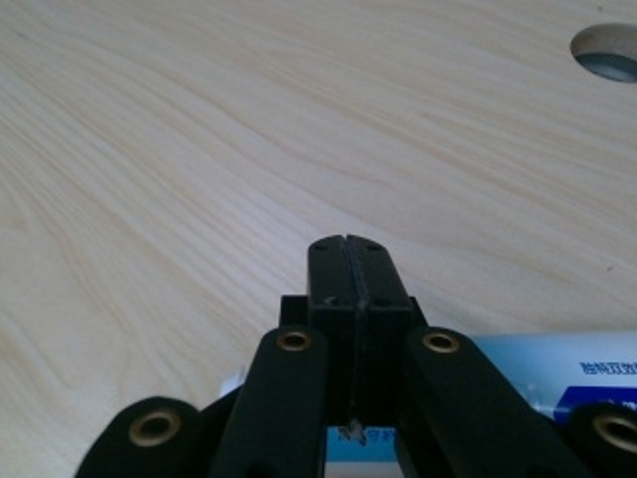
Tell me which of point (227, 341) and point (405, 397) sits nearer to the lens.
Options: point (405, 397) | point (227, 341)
point (405, 397)
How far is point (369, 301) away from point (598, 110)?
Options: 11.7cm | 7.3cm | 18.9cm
18.9cm
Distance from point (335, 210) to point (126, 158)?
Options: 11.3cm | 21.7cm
11.3cm
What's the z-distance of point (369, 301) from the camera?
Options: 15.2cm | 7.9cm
7.9cm
